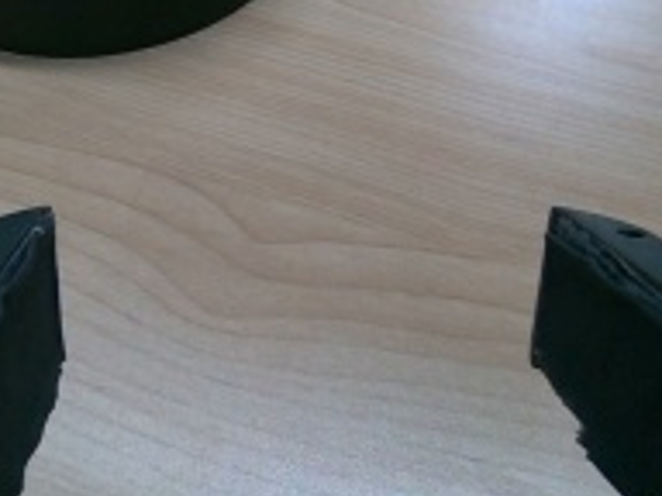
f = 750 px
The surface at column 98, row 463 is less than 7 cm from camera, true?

no

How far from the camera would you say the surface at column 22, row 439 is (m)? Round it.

0.08 m

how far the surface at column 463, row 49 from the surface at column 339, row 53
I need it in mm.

41 mm

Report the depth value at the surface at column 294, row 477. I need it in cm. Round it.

17 cm

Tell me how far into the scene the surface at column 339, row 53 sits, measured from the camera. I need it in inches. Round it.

10 in

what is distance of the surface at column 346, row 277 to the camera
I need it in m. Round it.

0.20 m

